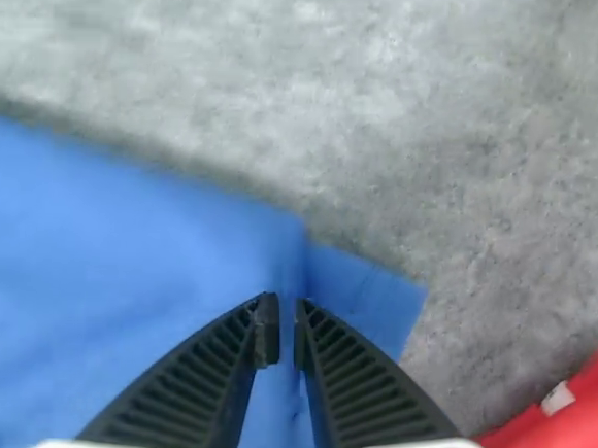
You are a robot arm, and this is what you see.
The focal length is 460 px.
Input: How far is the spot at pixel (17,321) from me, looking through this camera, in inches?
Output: about 5.5 in
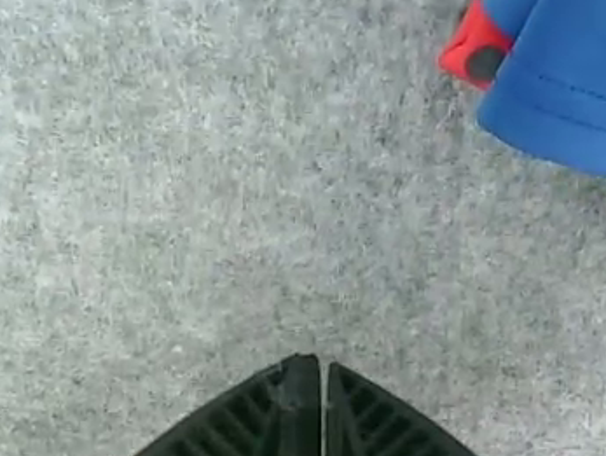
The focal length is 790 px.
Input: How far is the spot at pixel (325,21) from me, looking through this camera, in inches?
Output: about 8.1 in
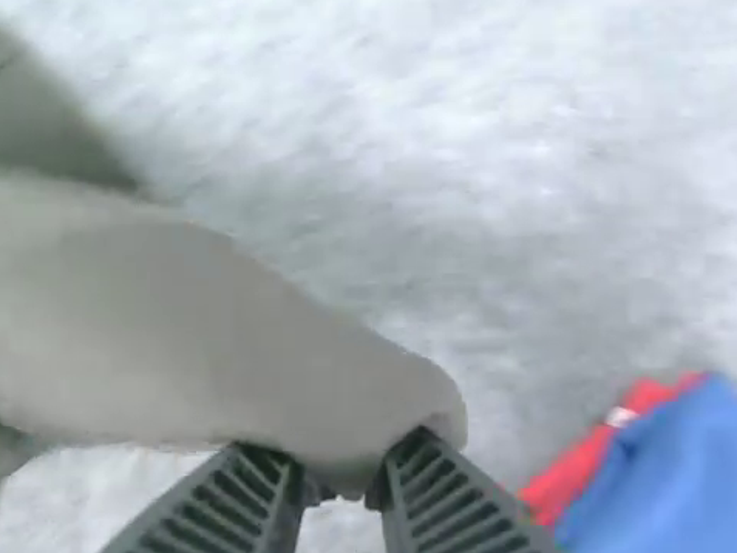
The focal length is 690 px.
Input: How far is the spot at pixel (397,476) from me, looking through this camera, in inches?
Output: about 4.4 in
